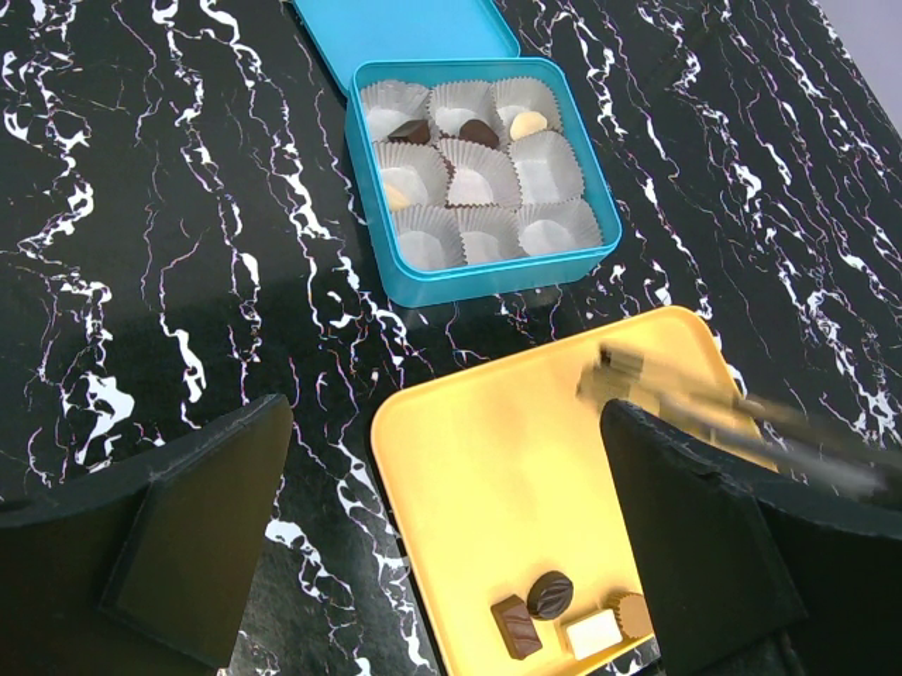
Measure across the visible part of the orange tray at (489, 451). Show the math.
Actual size ≈ 22.1 cm
Opposite edges: (531, 349), (629, 649)
Apparent size = √((629 - 531)² + (649 - 349)²) = 316 px
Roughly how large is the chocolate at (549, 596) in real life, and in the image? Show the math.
Actual size ≈ 3.4 cm
Opposite edges: (532, 614), (568, 578)
Apparent size = √((568 - 532)² + (614 - 578)²) = 51 px
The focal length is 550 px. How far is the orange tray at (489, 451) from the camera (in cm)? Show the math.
Depth = focal length · actual size / apparent size = 550 · 22.1 / 316 = 38.5 cm
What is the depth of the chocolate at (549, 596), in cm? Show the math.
Depth = focal length · actual size / apparent size = 550 · 3.4 / 51 = 36.7 cm
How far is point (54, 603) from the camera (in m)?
0.06
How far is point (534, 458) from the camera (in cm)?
41.1
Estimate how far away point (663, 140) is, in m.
0.55
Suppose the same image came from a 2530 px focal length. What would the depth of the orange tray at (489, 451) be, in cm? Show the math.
Depth = focal length · actual size / apparent size = 2530 · 22.1 / 316 = 176.9 cm
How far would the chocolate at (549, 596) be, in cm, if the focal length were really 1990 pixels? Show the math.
Depth = focal length · actual size / apparent size = 1990 · 3.4 / 51 = 132.7 cm
